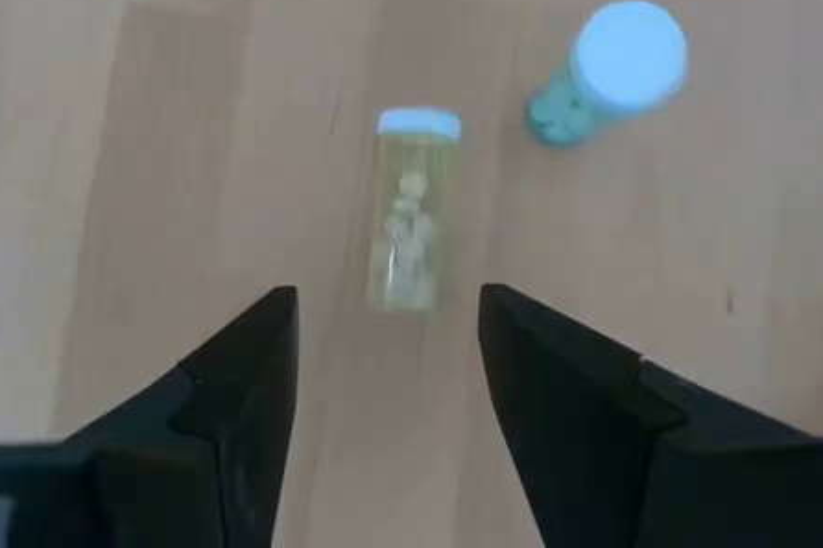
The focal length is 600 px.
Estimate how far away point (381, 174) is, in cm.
20.7
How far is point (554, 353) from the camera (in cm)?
8.1
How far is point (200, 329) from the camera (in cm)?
20.7
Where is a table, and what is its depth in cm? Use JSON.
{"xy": [30, 216], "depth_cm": 21.5}
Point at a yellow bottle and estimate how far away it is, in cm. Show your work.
Position in the image: (410, 231)
Opposite edges: (404, 310), (421, 108)
Size in pixels = √((421 - 404)² + (310 - 108)²) = 203 px
True size ≈ 6.8 cm
Distance = focal length × true size / size in pixels = 600 × 6.8 / 203 = 20.1 cm
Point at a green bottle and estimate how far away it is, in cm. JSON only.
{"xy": [606, 74], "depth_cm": 14.5}
